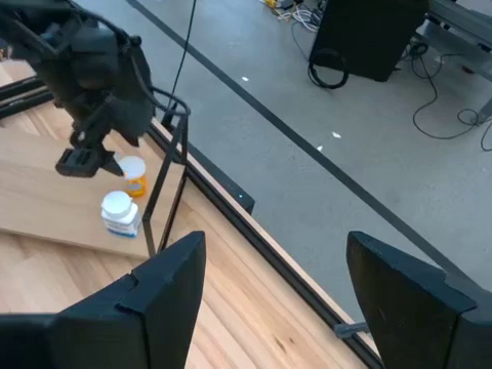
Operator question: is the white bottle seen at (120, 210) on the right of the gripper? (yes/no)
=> no
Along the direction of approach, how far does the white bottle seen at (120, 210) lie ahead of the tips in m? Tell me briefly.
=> Close to 0.345 m.
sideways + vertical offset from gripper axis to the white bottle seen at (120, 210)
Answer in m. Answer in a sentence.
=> It's 0.197 m left and 0.149 m down in the gripper's frame.
